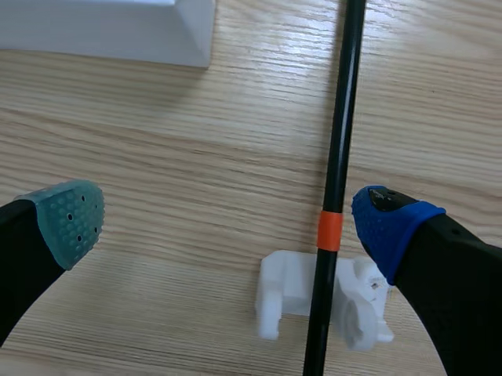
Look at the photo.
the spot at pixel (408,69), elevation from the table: 0.0 cm.
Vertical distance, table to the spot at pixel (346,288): 3.2 cm.
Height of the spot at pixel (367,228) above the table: 9.7 cm.
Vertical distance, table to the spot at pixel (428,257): 12.1 cm.
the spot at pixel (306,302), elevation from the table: 2.3 cm.
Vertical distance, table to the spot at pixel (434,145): 0.0 cm.
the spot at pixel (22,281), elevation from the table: 12.3 cm.
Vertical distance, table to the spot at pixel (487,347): 14.0 cm.
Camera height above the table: 19.8 cm.
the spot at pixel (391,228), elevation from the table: 10.8 cm.
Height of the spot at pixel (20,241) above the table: 12.2 cm.
